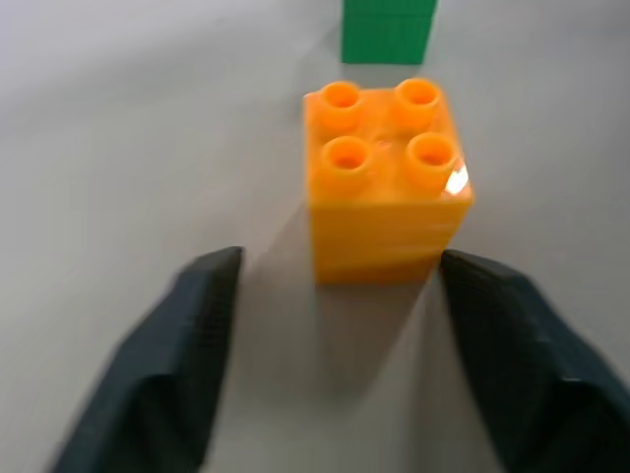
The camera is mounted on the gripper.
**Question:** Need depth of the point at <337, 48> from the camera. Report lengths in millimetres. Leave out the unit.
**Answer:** 156

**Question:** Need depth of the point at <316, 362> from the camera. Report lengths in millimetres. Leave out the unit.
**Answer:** 92

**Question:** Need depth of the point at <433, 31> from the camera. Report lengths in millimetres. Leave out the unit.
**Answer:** 156

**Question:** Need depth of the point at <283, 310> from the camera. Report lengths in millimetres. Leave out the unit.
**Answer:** 100

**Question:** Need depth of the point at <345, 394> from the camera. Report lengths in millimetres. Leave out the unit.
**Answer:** 88

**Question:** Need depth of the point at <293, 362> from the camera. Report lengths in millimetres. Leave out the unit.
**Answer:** 93

